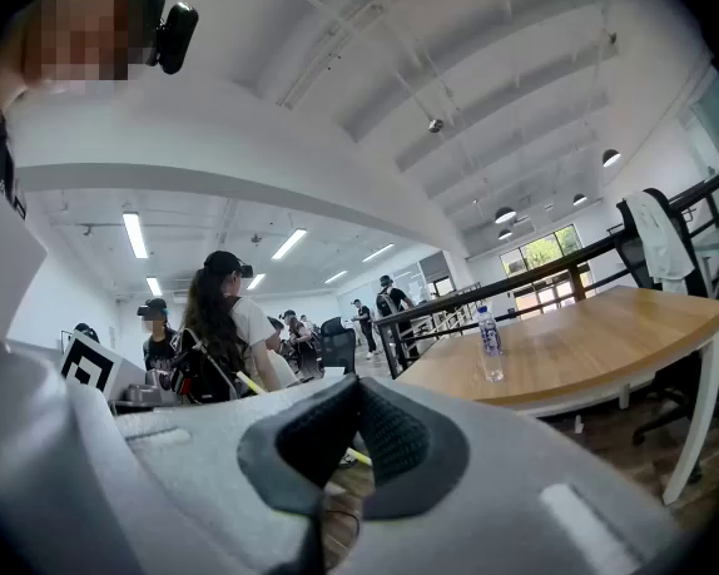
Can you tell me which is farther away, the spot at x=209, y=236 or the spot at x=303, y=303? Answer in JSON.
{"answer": "spot at x=303, y=303"}

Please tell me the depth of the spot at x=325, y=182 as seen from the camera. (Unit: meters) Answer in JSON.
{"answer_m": 1.77}

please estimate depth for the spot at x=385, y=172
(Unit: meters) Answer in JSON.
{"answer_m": 2.98}

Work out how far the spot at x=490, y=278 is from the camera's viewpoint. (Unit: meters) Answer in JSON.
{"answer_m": 5.70}

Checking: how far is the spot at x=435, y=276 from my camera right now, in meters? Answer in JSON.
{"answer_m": 5.61}

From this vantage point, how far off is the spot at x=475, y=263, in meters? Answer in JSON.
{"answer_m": 6.15}

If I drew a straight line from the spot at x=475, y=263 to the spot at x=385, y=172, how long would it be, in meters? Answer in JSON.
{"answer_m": 4.98}

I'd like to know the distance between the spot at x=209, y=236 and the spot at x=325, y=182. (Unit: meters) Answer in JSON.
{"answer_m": 3.19}

